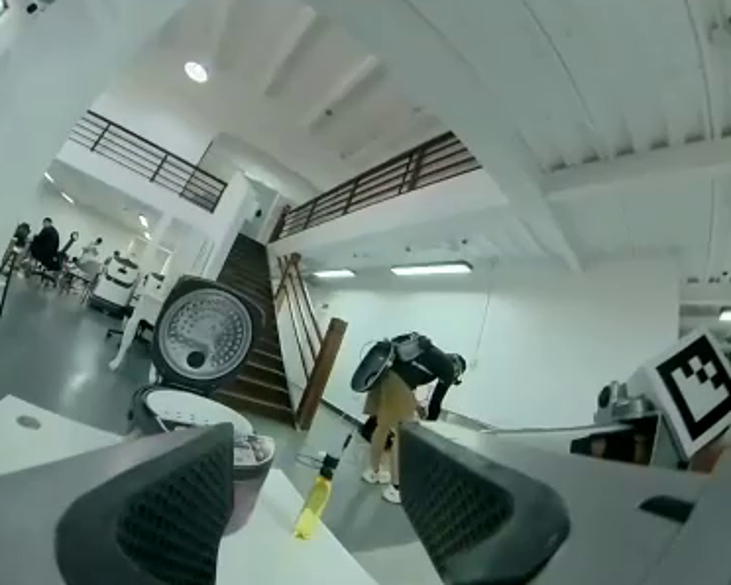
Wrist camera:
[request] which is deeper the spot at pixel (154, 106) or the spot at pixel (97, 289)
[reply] The spot at pixel (154, 106).
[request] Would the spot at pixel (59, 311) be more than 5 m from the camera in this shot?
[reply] No.
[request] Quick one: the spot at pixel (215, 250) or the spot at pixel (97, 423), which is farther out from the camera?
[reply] The spot at pixel (215, 250).
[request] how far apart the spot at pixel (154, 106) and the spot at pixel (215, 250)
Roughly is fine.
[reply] Roughly 4.8 m.
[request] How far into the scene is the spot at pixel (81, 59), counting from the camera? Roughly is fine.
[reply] Roughly 0.4 m.
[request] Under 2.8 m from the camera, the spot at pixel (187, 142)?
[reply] No.
